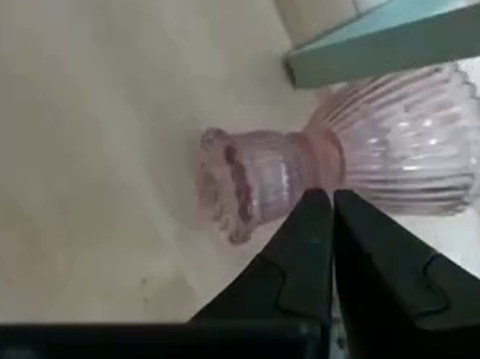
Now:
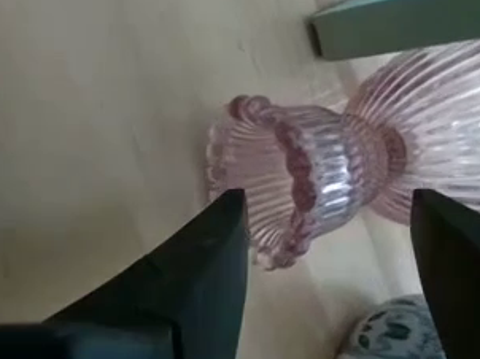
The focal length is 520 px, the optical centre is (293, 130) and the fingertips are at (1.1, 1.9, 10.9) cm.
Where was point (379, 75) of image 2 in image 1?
[329, 102]
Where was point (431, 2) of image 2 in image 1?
[376, 43]
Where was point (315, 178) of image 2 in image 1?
[253, 185]
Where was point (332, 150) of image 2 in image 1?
[271, 164]
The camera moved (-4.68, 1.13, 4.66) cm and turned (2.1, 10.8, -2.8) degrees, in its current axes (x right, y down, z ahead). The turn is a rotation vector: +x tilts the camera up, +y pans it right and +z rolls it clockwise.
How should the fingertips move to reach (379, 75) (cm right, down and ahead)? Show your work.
In image 1: (329, 102)
Lens distortion: small
Without the rotation = (329, 102) rotated by (-2.1, -10.8, 2.8) degrees = (232, 120)
Parallax in x = 232 - 379 = -147 px
Pixels from centre = 232 - 293 = -61 px
Depth = (focal length * move right - pixels from centre * move ahead) / parallax = (520 * (-4.68) - (-61) * 4.66) / (-147) = (-2433.6 - (-284.26)) / (-147) = -2149.34 / (-147) = 14.6 cm
Right of the camera = (x - centre x) * depth / focal length = (379 - 293) * 14.6 / 520 = 2.4 cm
Down from the camera = (y - centre y) * depth / focal length = (75 - 130) * 14.6 / 520 = -1.5 cm
From the fingertips = (right, down, depth) - fingertips = (2.4, -1.5, 14.6) - (1.1, 1.9, 10.9) = (1.3, -3.4, 3.7) cm
Between the fingers? no
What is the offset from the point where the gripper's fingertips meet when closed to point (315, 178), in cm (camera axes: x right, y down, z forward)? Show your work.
In image 1: (253, 185)
Lens distortion: small
Without the rotation = (253, 185) rotated by (-2.1, -10.8, 2.8) degrees = (148, 202)
Parallax in x = 148 - 315 = -167 px
Pixels from centre = 148 - 293 = -145 px
Depth = (focal length * move right - pixels from centre * move ahead) / parallax = (520 * (-4.68) - (-145) * 4.66) / (-167) = (-2433.6 - (-675.7)) / (-167) = -1757.9 / (-167) = 10.5 cm
Right of the camera = (x - centre x) * depth / focal length = (315 - 293) * 10.5 / 520 = 0.4 cm
Down from the camera = (y - centre y) * depth / focal length = (178 - 130) * 10.5 / 520 = 1.0 cm
From the fingertips = (right, down, depth) - fingertips = (0.4, 1.0, 10.5) - (1.1, 1.9, 10.9) = (-0.7, -0.9, -0.4) cm
Between the fingers? yes
